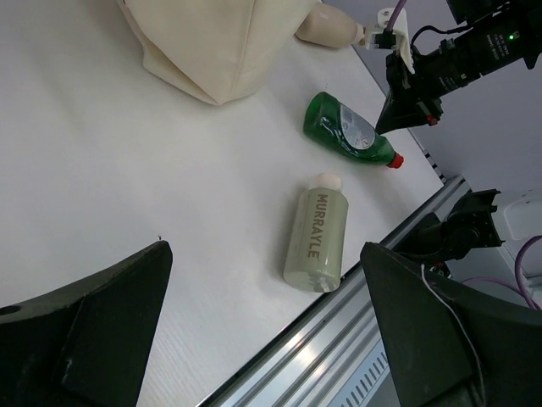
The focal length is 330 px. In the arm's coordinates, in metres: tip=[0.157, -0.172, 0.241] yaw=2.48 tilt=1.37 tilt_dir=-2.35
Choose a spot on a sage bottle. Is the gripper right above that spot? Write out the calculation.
Sage bottle: pixel (318, 242)
Going straight down, the gripper lands at: (153, 316)
Offset right in the image ≈ 0.163 m
Offset up in the image ≈ 0.092 m
Image right, in the arm's axes = (cos(yaw), sin(yaw)) = (cos(2.48), sin(2.48)) = (-0.789, 0.614)
Image up, in the arm's axes = (-sin(yaw), cos(yaw)) = (-0.614, -0.789)
Move = offset right × image right + offset up × image up = 0.163 × (-0.789, 0.614) + 0.092 × (-0.614, -0.789) = (-0.185, 0.027) m
Target = tip + move = (0.157, -0.172) + (-0.185, 0.027) = (-0.028, -0.145) m
Length of the move = √((-0.185)² + 0.027²) = 0.187 m
Lined up (within 0.02 m)? 0.187 ≥ 0.02, so no
